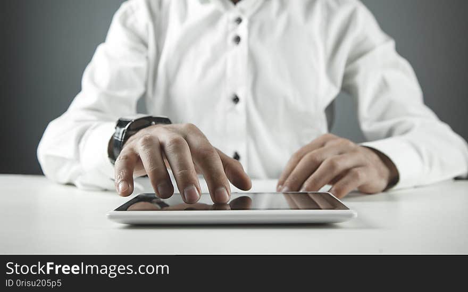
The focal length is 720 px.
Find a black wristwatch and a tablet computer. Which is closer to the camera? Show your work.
Black wristwatch: pixel (130, 130), depth ≈ 85.7 cm
Tablet computer: pixel (233, 209), depth ≈ 64.1 cm
Compare the depths: 64.1 < 85.7
Answer: tablet computer
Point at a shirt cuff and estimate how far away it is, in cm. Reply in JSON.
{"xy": [401, 159], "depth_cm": 95.2}
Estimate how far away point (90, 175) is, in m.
0.925
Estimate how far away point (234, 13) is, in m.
1.236
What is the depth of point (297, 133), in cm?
125.2
